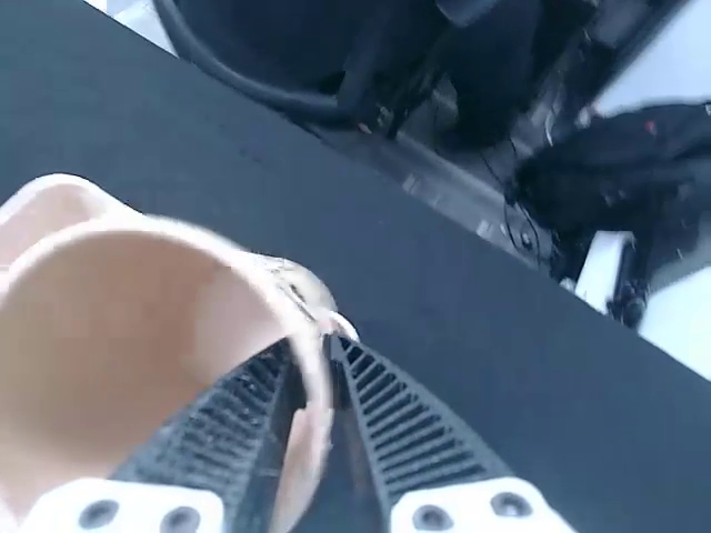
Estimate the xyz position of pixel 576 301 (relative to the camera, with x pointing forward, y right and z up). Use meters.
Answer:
(0.424, 0.190, -0.035)

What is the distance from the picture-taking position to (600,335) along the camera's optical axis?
413mm

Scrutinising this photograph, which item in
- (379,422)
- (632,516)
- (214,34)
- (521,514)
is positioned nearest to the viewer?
(521,514)

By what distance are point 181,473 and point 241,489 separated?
0.035 feet

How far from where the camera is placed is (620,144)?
757mm

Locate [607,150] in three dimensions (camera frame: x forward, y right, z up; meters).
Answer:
(0.769, 0.391, 0.165)

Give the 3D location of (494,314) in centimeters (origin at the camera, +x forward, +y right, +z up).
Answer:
(40.1, 11.6, -4.4)

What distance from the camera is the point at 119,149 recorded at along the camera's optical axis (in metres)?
0.396

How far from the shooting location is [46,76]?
0.412 metres

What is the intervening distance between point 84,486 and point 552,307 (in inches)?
15.70

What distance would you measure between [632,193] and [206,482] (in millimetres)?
801

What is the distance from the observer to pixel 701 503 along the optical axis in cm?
36.8

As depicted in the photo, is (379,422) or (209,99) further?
(209,99)

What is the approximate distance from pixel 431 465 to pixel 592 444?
343mm

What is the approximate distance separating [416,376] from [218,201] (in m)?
0.201

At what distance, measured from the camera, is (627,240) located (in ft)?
2.552

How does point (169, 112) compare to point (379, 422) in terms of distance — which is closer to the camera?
point (379, 422)

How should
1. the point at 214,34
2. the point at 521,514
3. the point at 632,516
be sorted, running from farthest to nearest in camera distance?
1. the point at 214,34
2. the point at 632,516
3. the point at 521,514

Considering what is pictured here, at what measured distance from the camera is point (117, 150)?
1.297 feet

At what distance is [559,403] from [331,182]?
0.814 ft

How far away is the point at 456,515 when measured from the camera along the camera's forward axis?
0.245 ft

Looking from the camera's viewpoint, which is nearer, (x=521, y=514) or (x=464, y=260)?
(x=521, y=514)

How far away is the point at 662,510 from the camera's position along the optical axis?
0.360 m
